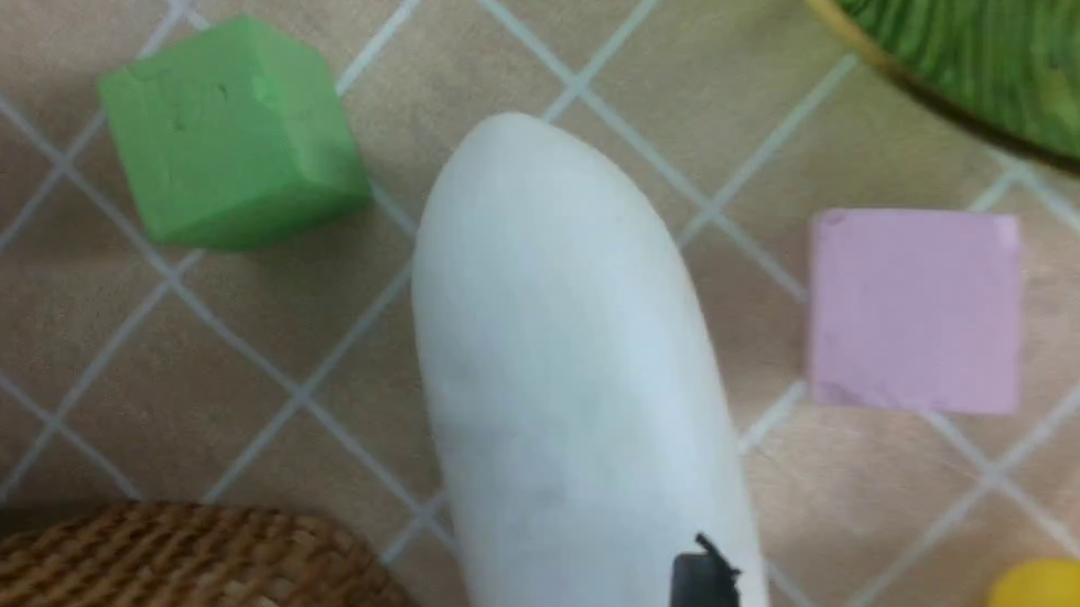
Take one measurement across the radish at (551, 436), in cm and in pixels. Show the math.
Actual span ≈ 5.3 cm
Edges: (440, 462), (725, 397)
Span in pixels = √((725 − 440)² + (462 − 397)²) = 292 px
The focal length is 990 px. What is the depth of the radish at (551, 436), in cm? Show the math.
Depth = focal length × actual span / span in pixels = 990 × 5.3 / 292 = 18.0 cm
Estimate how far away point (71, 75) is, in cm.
24.4
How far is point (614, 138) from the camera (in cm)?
22.3
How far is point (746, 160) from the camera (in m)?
0.217
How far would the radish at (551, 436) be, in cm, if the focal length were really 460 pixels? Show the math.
Depth = focal length × actual span / span in pixels = 460 × 5.3 / 292 = 8.3 cm
